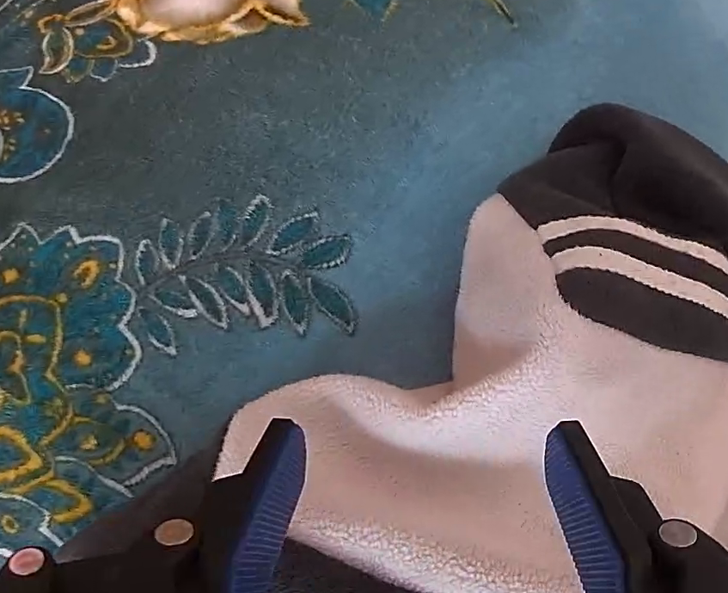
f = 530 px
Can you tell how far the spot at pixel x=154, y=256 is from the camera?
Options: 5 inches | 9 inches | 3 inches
9 inches
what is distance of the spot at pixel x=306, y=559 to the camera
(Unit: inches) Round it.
5 inches
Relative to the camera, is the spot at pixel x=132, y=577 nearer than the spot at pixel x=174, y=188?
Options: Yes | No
Yes
